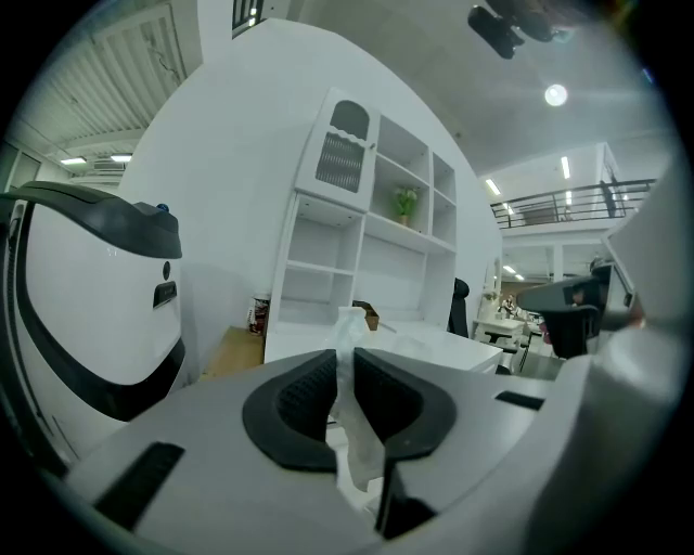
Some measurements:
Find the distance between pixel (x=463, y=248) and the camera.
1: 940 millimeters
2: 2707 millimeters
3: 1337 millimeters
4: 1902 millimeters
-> 3
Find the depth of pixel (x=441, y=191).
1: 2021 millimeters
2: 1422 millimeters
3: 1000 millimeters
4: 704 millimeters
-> 3
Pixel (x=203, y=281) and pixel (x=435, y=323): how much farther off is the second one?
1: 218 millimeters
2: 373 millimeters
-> 2
